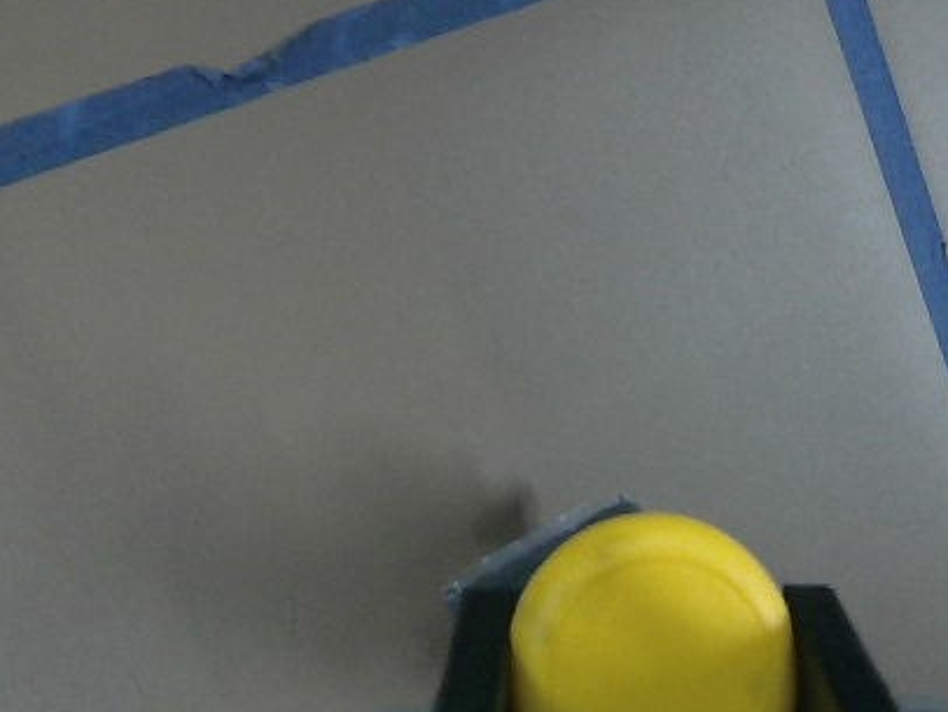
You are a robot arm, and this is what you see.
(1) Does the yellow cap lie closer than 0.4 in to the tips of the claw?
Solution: no
